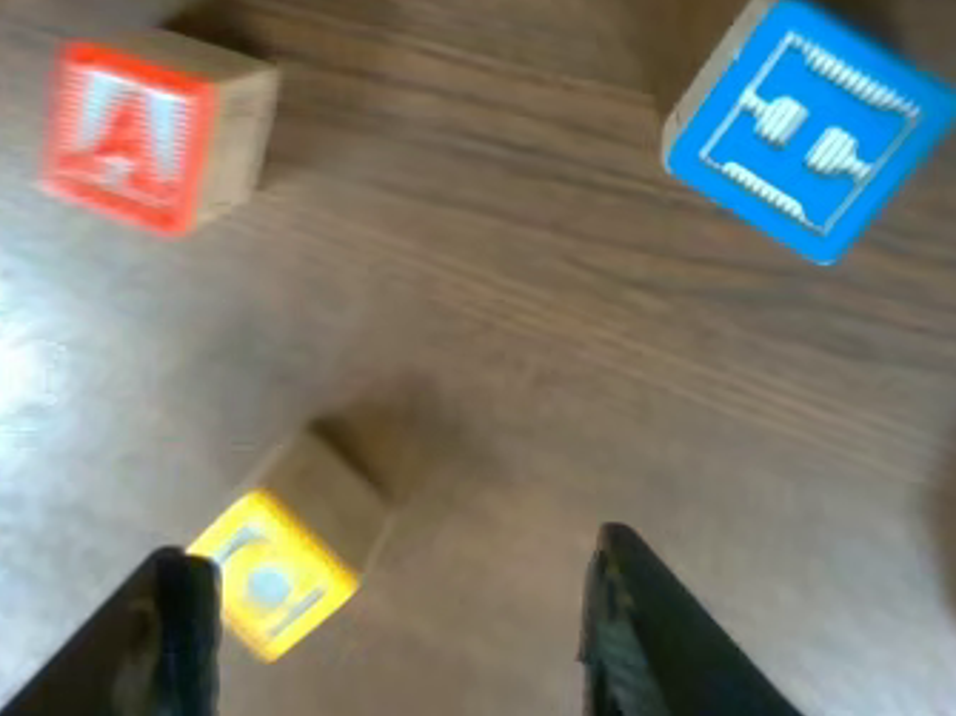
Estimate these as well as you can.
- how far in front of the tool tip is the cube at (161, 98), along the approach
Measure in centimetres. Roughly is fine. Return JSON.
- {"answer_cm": 9}
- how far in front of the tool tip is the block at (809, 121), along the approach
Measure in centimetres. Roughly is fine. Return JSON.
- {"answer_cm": 6}
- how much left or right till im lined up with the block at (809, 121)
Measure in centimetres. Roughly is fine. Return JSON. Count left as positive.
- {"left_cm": -7}
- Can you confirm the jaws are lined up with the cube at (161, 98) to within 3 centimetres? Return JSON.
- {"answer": false}
